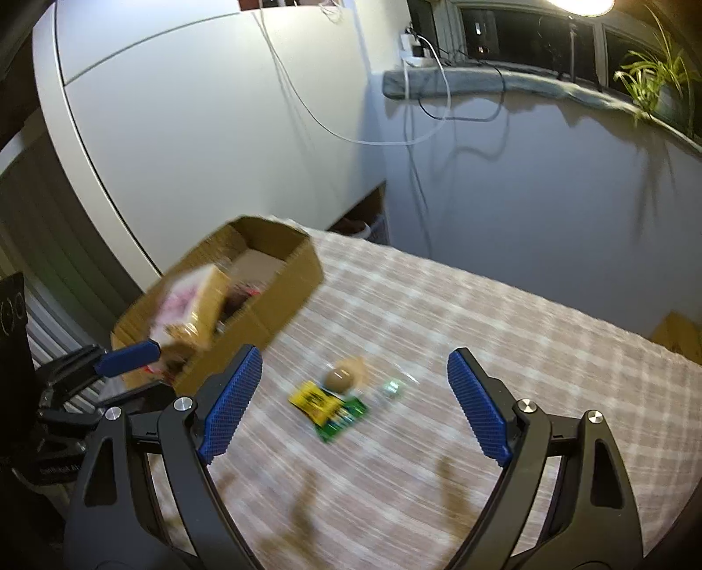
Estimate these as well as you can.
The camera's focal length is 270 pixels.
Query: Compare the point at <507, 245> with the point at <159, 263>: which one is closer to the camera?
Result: the point at <159, 263>
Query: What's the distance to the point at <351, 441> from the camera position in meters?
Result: about 0.188 m
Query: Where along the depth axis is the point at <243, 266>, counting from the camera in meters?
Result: about 0.372 m
